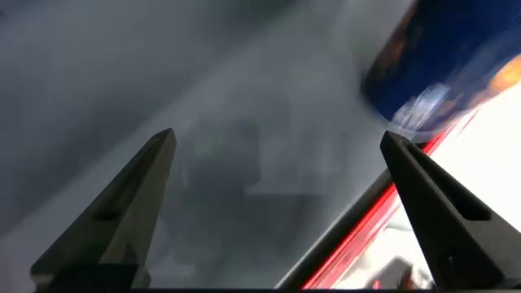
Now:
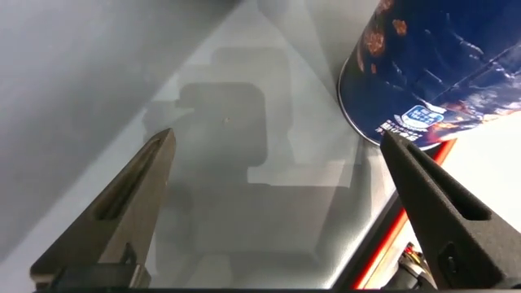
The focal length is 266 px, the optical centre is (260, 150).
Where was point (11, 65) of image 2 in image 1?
[126, 25]
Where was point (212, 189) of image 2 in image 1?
[271, 128]
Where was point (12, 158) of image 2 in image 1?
[121, 87]
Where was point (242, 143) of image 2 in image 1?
[297, 99]
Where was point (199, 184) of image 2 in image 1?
[262, 123]
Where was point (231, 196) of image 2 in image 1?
[285, 135]
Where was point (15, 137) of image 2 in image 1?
[125, 73]
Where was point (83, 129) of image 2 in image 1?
[177, 74]
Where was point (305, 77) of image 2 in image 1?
[350, 60]
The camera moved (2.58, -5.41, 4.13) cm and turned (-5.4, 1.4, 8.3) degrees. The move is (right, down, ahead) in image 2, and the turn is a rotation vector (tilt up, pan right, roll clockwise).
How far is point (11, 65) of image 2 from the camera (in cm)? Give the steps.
In image 1: (126, 25)
Lens distortion: small
Without the rotation = (126, 25) rotated by (5.4, -1.4, -8.3) degrees = (91, 14)
Shift in x = 91 - 11 = 80 px
Pixels from centre = 91 - 260 = -169 px
Depth = (focal length · move right - pixels from centre · move ahead) / shift = (266 · 2.58 - (-169) · 4.13) / 80 = (686.28 - (-697.97)) / 80 = 1384.25 / 80 = 17.3 cm
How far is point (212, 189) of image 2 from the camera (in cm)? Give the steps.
In image 1: (271, 128)
Lens distortion: small
Without the rotation = (271, 128) rotated by (5.4, -1.4, -8.3) degrees = (259, 102)
Shift in y = 102 - 189 = -87 px
Pixels from centre = 102 - 150 = -48 px
Depth = (focal length · move down - pixels from centre · move ahead) / shift = (266 · (-5.41) - (-48) · 4.13) / (-87) = (-1439.06 - (-198.24)) / (-87) = -1240.82 / (-87) = 14.3 cm
